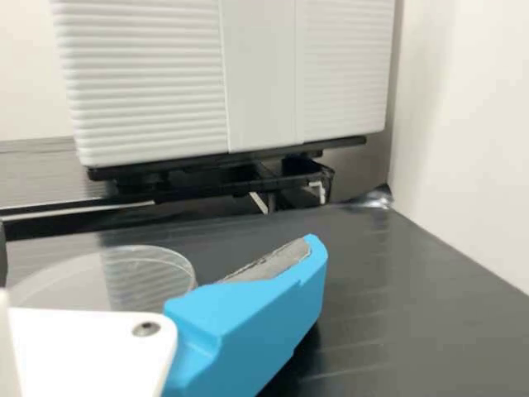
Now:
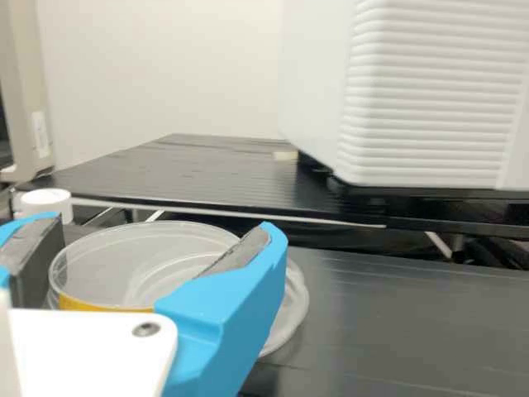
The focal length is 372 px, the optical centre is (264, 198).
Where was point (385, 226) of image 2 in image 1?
[154, 201]
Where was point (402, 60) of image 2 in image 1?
[99, 41]
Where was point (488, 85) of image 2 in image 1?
[191, 59]
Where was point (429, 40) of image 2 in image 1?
[120, 21]
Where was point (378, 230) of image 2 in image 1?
[152, 207]
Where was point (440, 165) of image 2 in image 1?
[171, 137]
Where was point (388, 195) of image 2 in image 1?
[135, 172]
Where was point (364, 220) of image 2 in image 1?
[135, 200]
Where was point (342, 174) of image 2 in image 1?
[82, 160]
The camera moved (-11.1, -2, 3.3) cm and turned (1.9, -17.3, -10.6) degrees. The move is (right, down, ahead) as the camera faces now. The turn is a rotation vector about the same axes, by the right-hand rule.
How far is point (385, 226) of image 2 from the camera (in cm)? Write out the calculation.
In image 1: (154, 201)
Lens distortion: small
Without the rotation = (154, 201) rotated by (-1.9, 17.3, 10.6) degrees = (269, 204)
Parallax in x = 269 - 385 = -116 px
Pixels from centre = 269 - 264 = 5 px
Depth = (focal length · move right - pixels from centre · move ahead) / parallax = (372 · (-11.1) - 5 · 3.3) / (-116) = (-4129.2 - 16.5) / (-116) = -4145.7 / (-116) = 35.7 cm
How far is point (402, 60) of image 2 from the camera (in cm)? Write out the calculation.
In image 1: (99, 41)
Lens distortion: small
Without the rotation = (99, 41) rotated by (-1.9, 17.3, 10.6) degrees = (249, 50)
Parallax in x = 249 - 402 = -153 px
Pixels from centre = 249 - 264 = -15 px
Depth = (focal length · move right - pixels from centre · move ahead) / parallax = (372 · (-11.1) - (-15) · 3.3) / (-153) = (-4129.2 - (-49.5)) / (-153) = -4079.7 / (-153) = 26.7 cm
